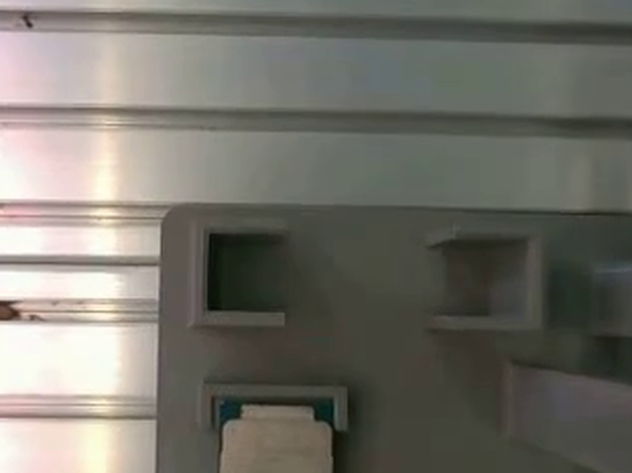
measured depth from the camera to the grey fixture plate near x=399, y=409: 0.33m
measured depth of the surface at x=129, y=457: 0.32m
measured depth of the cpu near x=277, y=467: 0.30m
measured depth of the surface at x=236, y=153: 0.33m
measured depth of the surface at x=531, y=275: 0.30m
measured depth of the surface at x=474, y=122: 0.35m
